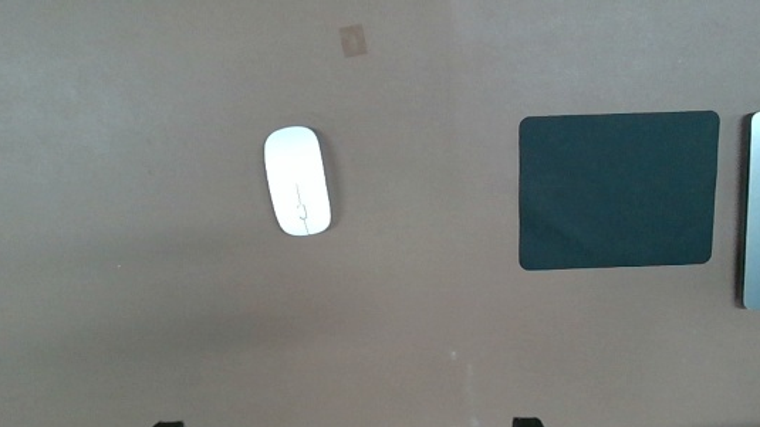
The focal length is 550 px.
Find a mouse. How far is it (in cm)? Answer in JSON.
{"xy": [297, 179], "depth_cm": 57.0}
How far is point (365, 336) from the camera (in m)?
0.61
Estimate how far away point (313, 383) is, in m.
0.62
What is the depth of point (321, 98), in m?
0.56
